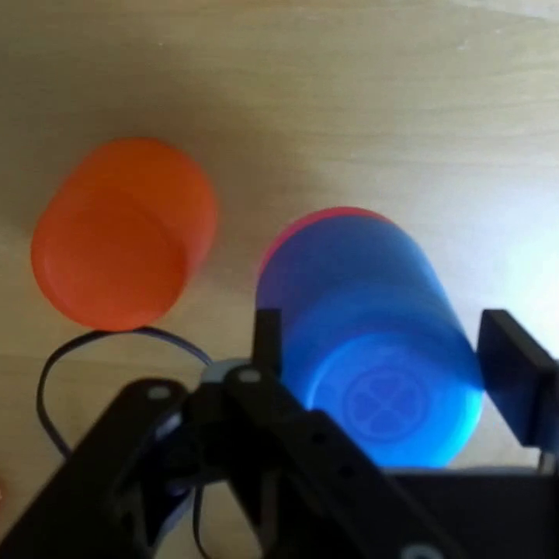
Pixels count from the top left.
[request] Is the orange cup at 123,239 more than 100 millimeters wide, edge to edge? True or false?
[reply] false
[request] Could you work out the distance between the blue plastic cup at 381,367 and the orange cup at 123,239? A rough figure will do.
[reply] about 102 millimeters
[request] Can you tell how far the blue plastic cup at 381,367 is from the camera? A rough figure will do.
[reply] about 151 millimeters
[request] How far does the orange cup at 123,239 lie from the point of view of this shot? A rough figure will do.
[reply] about 200 millimeters
